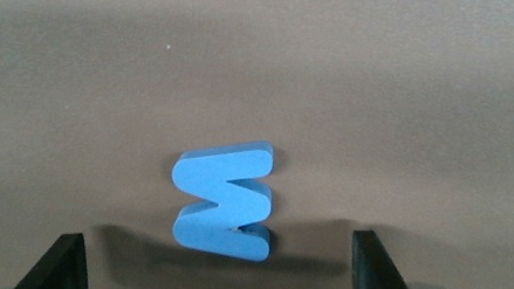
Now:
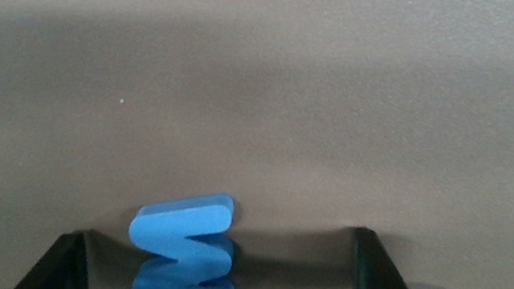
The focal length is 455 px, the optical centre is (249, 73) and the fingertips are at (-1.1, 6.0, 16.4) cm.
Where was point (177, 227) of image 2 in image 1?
[219, 170]
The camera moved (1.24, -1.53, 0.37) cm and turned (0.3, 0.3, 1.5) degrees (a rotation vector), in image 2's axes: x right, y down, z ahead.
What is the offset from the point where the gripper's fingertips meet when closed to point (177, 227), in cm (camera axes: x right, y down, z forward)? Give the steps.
Match in image 1: (219, 170)
Lens distortion: small
Corrected for the turn = (219, 170) rotated by (-0.3, -0.3, -1.5) degrees = (219, 173)
Shift in y = 173 - 227 = -54 px
Pixels from centre = 173 - 73 = 100 px
Depth = (focal length * move down - pixels from centre * move ahead) / shift = (455 * (-1.53) - 100 * 0.37) / (-54) = (-696.15 - 37) / (-54) = -733.15 / (-54) = 13.6 cm
Right of the camera = (x - centre x) * depth / focal length = (177 - 249) * 13.6 / 455 = -2.2 cm
Down from the camera = (y - centre y) * depth / focal length = (227 - 73) * 13.6 / 455 = 4.6 cm
Offset = (right, down, depth) - fingertips = (-2.2, 4.6, 13.6) - (-1.1, 6.0, 16.4) = (-1.1, -1.4, -2.8) cm
Between the fingers? maybe
